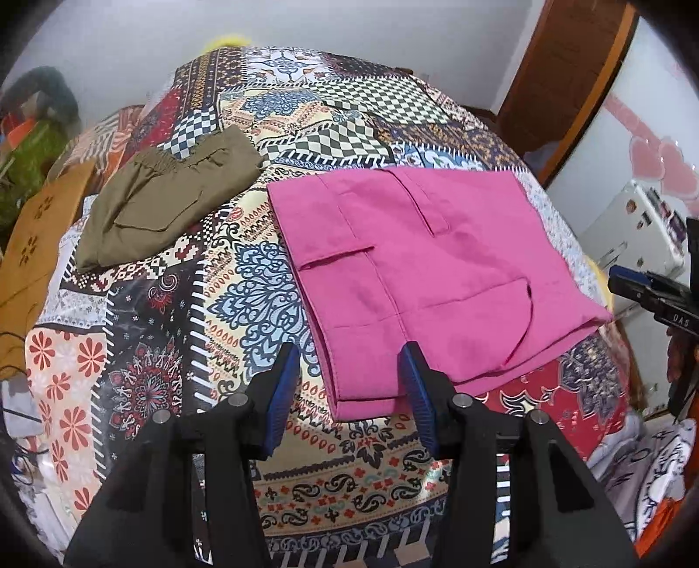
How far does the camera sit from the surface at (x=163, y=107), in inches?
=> ~14.4 in.
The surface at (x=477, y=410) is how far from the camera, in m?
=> ~0.070 m.
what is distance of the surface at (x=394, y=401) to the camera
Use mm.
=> ~124 mm.
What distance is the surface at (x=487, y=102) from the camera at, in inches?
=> ~68.7 in.
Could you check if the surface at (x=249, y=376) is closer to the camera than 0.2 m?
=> Yes.
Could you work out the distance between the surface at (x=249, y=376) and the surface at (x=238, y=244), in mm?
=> ~105 mm.
